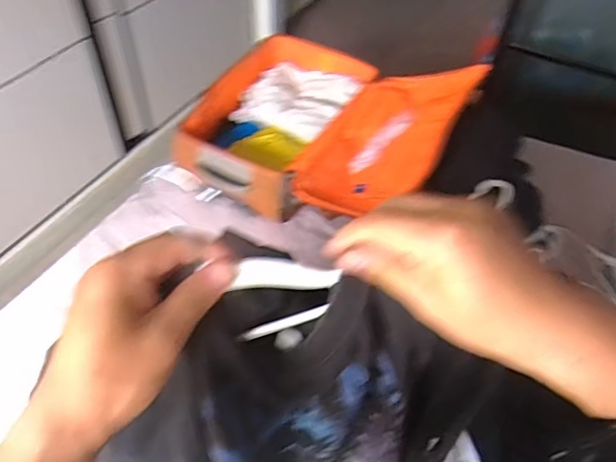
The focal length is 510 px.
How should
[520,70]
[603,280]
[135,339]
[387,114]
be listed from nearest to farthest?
[135,339]
[603,280]
[387,114]
[520,70]

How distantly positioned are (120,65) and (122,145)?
0.985 ft

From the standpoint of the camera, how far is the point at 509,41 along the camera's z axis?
2128mm

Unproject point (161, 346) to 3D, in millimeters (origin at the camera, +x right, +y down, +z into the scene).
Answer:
(-81, 64, 282)

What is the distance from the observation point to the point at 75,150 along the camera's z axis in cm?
178.0

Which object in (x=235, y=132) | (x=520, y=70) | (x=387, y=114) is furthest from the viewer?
(x=520, y=70)

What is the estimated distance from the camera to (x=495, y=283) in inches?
10.87

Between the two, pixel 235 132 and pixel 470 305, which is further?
pixel 235 132

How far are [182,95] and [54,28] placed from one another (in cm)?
64.9

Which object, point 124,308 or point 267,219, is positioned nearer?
point 124,308

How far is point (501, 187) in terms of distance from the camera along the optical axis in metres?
1.081

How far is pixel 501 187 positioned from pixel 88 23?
1403mm

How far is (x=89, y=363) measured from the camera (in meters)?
0.265

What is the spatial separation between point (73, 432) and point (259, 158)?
4.292 ft

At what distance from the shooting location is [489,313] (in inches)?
11.11

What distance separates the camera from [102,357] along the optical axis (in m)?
0.267

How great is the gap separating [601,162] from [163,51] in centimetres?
162.1

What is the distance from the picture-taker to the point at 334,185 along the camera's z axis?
1370 mm

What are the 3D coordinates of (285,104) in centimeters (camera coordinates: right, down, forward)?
(-7.1, -39.3, 157.5)

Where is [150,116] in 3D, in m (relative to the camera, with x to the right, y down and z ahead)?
(-0.642, -0.466, 2.060)

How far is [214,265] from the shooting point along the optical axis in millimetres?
313

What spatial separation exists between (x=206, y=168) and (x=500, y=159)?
2.578 feet

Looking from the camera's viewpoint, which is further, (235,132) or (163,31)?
(163,31)
